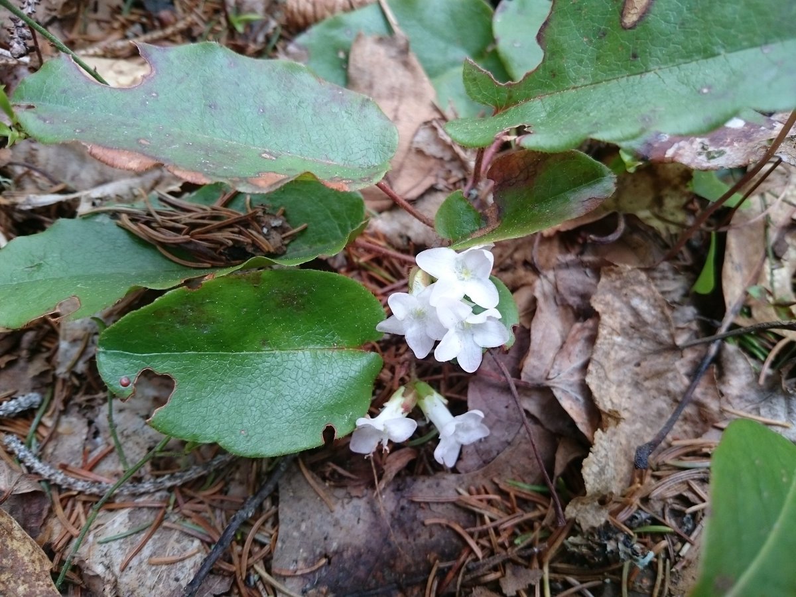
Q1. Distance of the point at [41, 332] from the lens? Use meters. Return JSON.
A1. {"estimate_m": 0.115}

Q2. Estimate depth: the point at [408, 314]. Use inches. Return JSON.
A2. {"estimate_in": 3.8}

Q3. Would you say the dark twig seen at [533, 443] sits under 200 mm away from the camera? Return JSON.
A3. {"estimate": true}

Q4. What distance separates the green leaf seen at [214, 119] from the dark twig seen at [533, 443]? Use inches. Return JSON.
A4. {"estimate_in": 2.8}

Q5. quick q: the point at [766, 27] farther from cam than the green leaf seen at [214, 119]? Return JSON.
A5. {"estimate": false}

